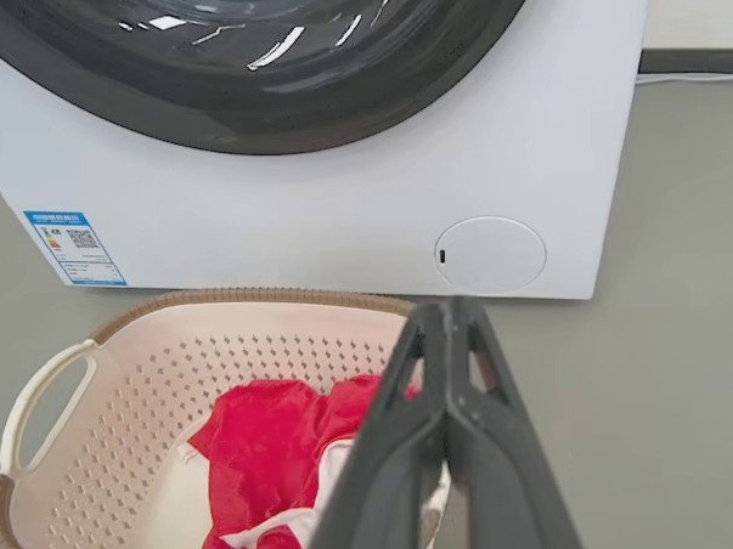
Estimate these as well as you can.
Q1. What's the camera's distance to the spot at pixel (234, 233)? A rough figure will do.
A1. 24 inches

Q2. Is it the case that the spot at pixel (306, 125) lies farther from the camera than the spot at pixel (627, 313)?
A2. no

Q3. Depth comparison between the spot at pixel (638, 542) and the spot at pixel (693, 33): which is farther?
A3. the spot at pixel (693, 33)

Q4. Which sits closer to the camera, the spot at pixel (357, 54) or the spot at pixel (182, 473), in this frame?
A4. the spot at pixel (357, 54)

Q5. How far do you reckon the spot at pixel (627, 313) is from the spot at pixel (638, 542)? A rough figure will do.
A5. 8 inches

